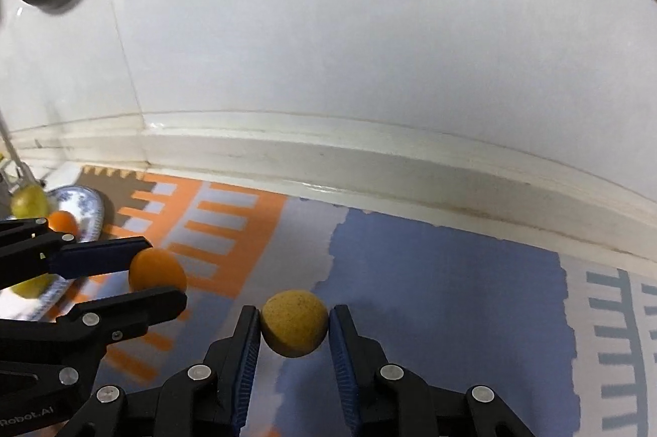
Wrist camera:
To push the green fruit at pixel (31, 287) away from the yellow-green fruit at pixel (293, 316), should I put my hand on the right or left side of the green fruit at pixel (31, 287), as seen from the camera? Right.
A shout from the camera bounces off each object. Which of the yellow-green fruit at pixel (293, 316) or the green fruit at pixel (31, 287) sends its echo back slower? The green fruit.
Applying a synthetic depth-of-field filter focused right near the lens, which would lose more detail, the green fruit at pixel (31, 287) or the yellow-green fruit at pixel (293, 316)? The green fruit.
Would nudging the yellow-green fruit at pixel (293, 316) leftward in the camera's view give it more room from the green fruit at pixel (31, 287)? No.
